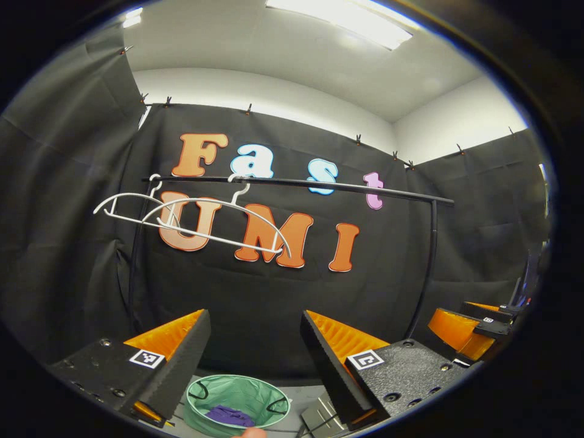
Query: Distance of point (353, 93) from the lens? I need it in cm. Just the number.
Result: 207.8
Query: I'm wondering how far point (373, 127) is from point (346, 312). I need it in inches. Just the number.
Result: 99.8
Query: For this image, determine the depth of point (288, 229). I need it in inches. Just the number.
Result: 38.5
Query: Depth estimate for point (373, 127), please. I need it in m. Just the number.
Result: 2.263
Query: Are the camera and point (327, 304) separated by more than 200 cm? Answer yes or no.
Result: no
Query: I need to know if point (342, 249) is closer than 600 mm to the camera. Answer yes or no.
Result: no
